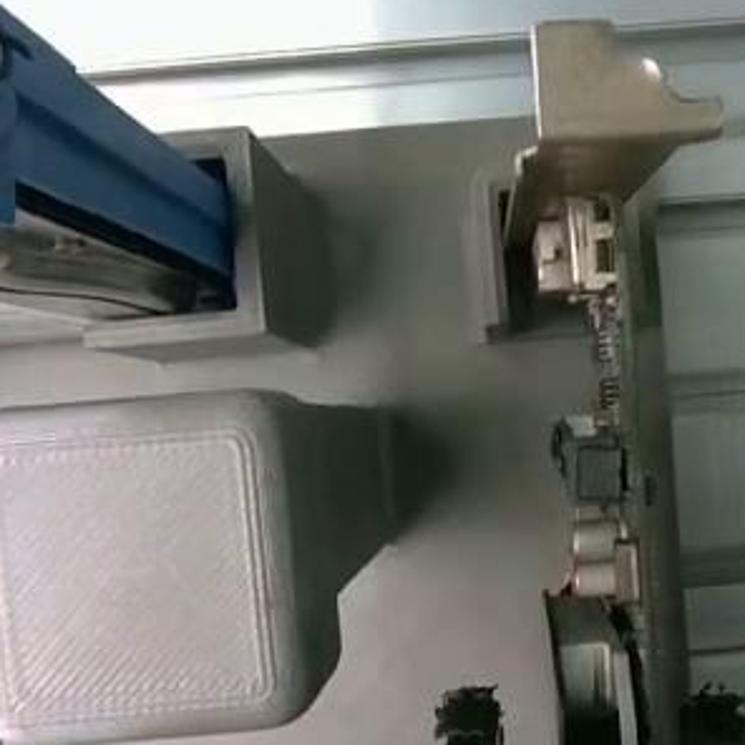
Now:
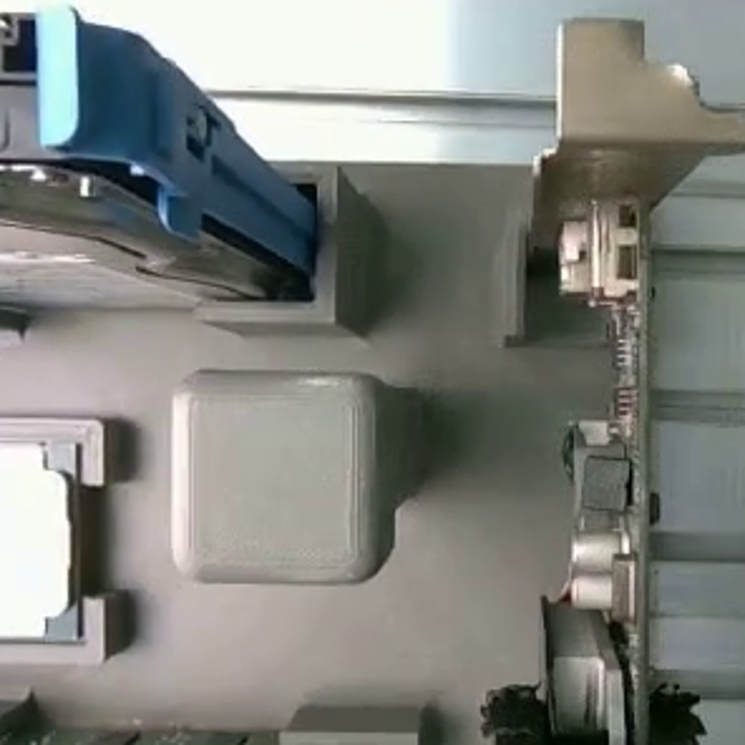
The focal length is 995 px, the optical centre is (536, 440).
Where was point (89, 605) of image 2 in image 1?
hidden
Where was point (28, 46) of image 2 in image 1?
out of view
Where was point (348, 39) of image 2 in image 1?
out of view
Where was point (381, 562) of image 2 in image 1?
[320, 681]
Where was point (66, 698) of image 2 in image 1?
out of view
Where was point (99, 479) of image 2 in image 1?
out of view
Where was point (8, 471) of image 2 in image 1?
out of view
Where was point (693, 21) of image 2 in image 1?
out of view
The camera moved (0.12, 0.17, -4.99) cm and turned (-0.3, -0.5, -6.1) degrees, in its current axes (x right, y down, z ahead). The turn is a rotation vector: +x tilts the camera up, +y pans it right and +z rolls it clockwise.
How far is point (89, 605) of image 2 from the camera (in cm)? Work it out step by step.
Match in image 1: hidden, so can't triangulate
Depth by eye ≈ 26.1 cm
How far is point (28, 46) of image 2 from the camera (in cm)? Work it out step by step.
Match in image 1: out of view, so can't triangulate
Depth by eye ≈ 11.7 cm
